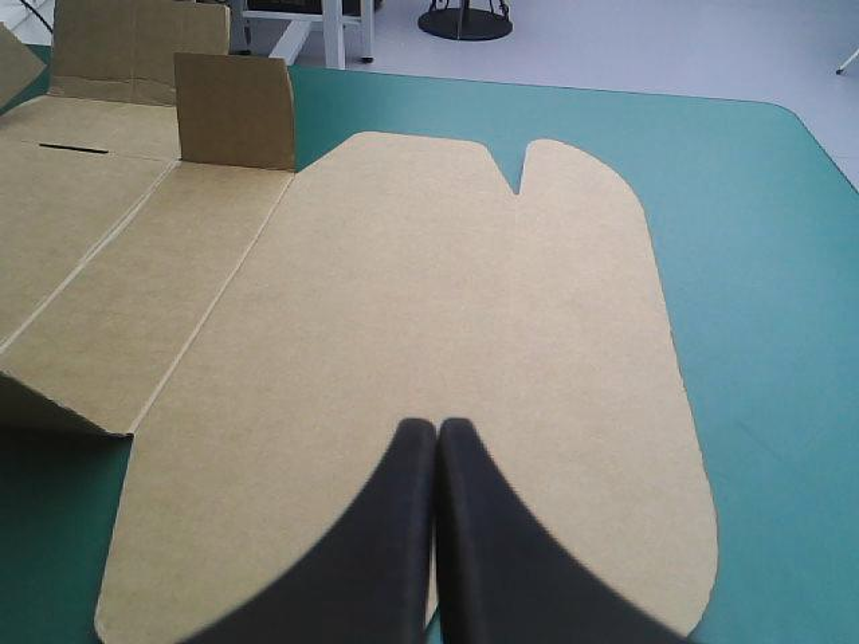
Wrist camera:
fingertip-to-lid near (443, 269) distance (centimeters) ... 33
